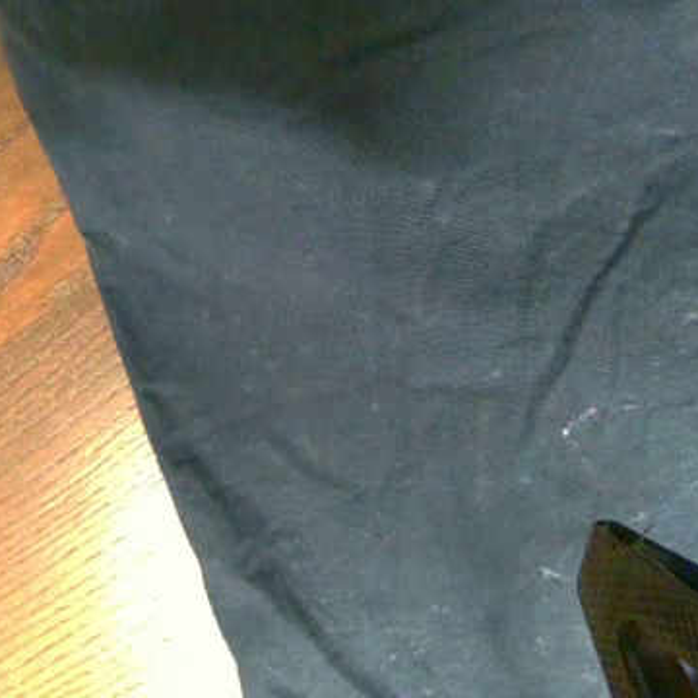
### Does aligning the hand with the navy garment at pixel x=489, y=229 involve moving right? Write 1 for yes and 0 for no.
1

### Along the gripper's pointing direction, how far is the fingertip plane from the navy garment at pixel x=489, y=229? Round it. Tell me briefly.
10 cm or so.

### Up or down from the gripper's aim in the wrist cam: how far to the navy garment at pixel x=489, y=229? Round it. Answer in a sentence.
Go 3 cm up.

